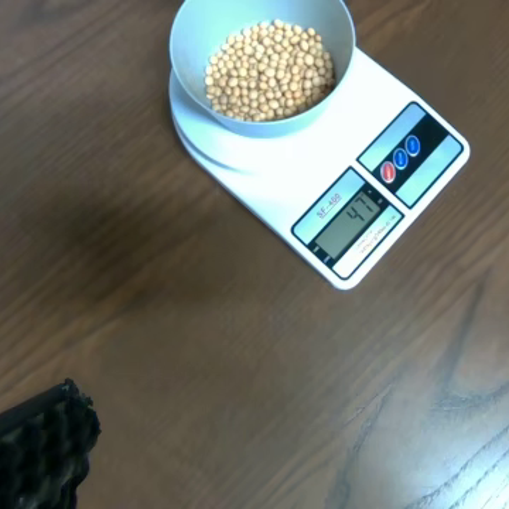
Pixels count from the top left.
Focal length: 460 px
Q: Hey, is the hand aimed at the white scale at (338, 183) to within about 5cm? True or false?
A: True.
Q: Identify whether the display at (359, 212) is left or right of the gripper in the image.
A: Right.
Q: What translation, sideways and vertical only, points the jaws at the bowl at (197, 47)? I need it in centimetres.
A: Left by 8.0cm and up by 6.2cm.
Q: In gripper-forward terms, how far away is the white scale at (338, 183) from the tips? I need it in centimetres.
A: 25.9cm.
